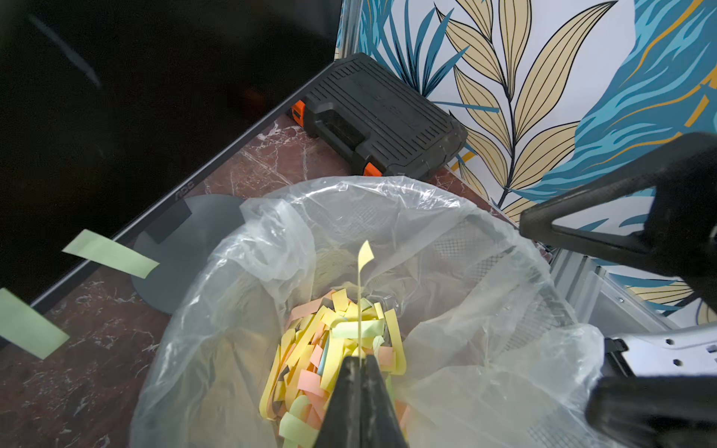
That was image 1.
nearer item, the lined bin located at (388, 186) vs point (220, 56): The lined bin located at (388, 186).
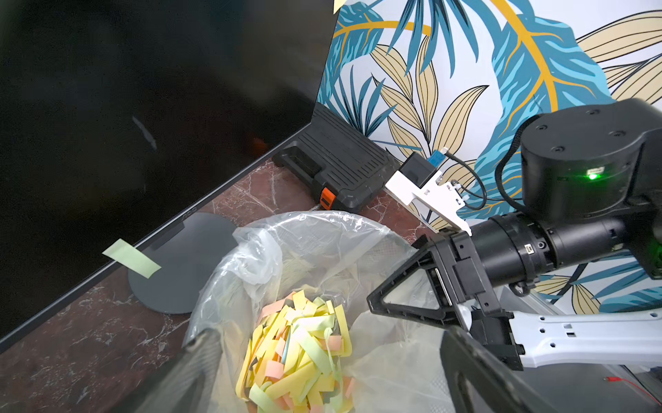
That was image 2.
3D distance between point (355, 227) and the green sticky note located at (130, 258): 26.6cm.
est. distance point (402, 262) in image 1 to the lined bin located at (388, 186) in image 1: 9.1cm.
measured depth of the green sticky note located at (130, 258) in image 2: 27.0cm.
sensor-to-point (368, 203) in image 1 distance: 19.0cm.
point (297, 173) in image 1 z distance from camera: 52.6cm.
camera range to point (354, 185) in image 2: 58.9cm.
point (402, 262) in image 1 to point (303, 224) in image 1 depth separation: 7.2cm.
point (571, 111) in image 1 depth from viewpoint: 44.9cm.
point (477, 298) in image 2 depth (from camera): 18.6cm.
